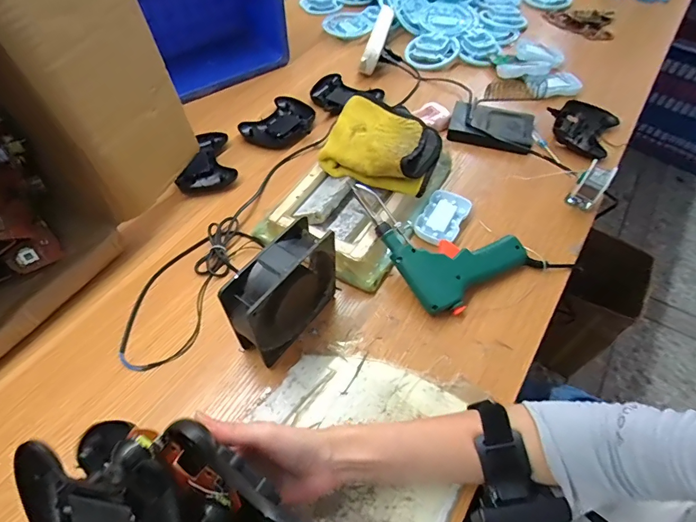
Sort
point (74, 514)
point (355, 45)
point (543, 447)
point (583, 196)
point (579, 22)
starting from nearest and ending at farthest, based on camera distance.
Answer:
point (74, 514) < point (543, 447) < point (583, 196) < point (355, 45) < point (579, 22)

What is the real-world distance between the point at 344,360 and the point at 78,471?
10.11 inches

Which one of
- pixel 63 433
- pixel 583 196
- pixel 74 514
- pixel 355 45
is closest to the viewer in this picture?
pixel 74 514

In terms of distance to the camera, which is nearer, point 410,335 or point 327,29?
point 410,335

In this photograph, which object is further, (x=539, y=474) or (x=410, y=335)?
(x=410, y=335)

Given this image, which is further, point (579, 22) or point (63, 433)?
point (579, 22)

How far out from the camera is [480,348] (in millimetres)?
461

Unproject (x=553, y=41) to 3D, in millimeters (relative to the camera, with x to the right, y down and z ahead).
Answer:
(459, -491, 943)

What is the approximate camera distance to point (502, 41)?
2.883 ft

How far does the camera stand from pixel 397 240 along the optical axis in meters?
0.488

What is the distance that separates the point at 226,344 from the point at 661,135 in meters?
2.189

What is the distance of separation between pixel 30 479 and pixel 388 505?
276 millimetres

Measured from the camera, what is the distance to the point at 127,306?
478 millimetres

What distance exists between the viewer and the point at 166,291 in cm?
49.1

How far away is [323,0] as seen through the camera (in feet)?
3.188

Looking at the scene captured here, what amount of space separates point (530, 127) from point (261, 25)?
51.4 cm

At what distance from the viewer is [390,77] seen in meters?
0.781

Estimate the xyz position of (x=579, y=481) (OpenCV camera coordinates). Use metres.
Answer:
(0.177, 0.169, 0.324)

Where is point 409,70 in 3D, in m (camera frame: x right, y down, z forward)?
(0.117, -0.365, 0.796)

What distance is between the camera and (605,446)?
0.307 meters

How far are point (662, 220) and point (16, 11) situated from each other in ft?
6.642

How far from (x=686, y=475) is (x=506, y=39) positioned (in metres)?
0.858

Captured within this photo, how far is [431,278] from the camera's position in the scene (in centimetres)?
47.6
